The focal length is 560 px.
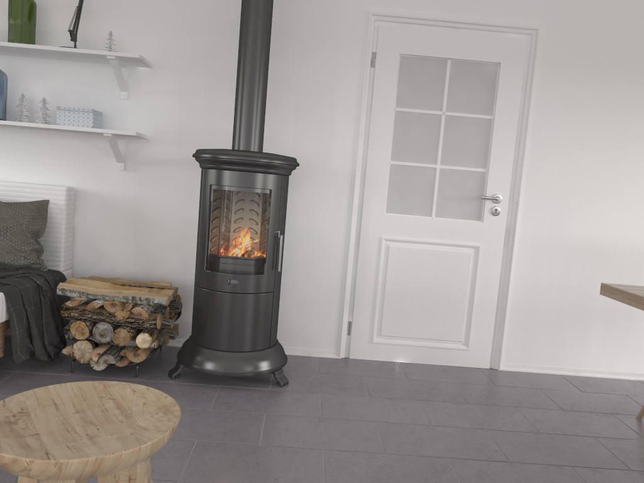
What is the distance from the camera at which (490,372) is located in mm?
3401

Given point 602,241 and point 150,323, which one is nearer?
point 150,323

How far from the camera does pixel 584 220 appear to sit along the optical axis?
3.39 m

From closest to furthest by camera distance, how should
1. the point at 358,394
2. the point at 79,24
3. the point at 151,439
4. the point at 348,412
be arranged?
the point at 151,439, the point at 348,412, the point at 358,394, the point at 79,24

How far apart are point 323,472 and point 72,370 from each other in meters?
1.50

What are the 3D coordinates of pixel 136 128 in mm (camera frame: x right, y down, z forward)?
(-1092, -663, 3276)

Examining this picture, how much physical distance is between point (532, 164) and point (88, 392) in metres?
2.81

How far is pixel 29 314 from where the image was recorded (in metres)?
2.74

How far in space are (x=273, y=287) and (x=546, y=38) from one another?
2.16 m

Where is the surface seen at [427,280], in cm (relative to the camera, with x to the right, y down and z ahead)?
(64, 24, 341)

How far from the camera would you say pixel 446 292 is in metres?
3.42

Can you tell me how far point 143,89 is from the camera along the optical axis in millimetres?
3254

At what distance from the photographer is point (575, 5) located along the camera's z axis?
3.27m

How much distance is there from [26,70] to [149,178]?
0.93 m

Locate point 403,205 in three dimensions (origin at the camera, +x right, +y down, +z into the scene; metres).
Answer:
(0.49, -0.22, 3.38)

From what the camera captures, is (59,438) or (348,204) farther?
(348,204)

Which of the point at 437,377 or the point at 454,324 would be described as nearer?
the point at 437,377

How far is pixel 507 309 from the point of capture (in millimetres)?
3427

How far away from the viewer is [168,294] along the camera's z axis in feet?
9.34

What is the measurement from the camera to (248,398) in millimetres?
2686

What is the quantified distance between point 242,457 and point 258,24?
203 cm

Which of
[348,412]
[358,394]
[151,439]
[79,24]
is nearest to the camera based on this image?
[151,439]

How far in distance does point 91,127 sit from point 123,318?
1.11 metres
